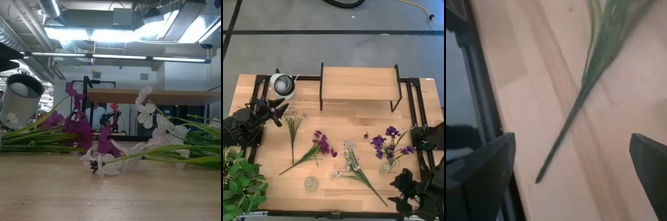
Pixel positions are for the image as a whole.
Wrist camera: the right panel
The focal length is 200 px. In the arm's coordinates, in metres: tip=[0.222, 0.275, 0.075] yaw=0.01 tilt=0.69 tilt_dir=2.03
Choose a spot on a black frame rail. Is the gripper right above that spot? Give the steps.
Black frame rail: at (480, 92)
Where the gripper would land: (598, 149)
Gap right in the image ≈ -0.138 m
Gap up in the image ≈ 0.070 m
Image right, in the arm's axes = (cos(yaw), sin(yaw)) = (cos(0.01), sin(0.01)) = (1.000, 0.010)
Image up, in the arm's axes = (-sin(yaw), cos(yaw)) = (-0.010, 1.000)
Move = gap right × image right + gap up × image up = -0.138 × (1.000, 0.010) + 0.070 × (-0.010, 1.000) = (-0.139, 0.069) m
Goal = tip + move = (0.222, 0.275) + (-0.139, 0.069) = (0.083, 0.344) m
Distance to move = √((-0.139)² + 0.069²) = 0.155 m
Lined up (within 0.02 m)? 0.155 ≥ 0.02, so no
